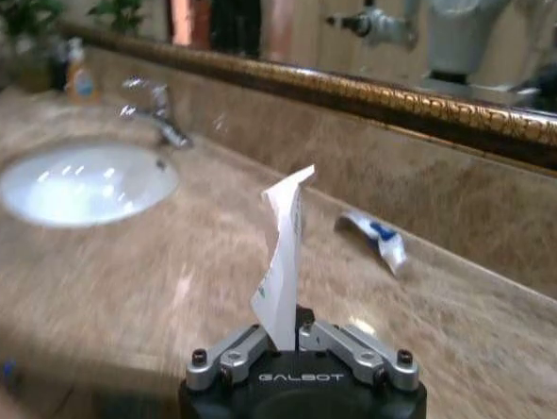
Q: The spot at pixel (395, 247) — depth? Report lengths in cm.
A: 44.3
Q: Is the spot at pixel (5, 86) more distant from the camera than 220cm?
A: No
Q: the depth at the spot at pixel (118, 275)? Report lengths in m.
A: 0.410
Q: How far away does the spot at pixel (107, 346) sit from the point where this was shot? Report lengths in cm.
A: 32.2
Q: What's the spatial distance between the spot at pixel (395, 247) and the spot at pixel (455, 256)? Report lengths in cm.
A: 11.4
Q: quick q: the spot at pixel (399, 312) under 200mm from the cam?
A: No
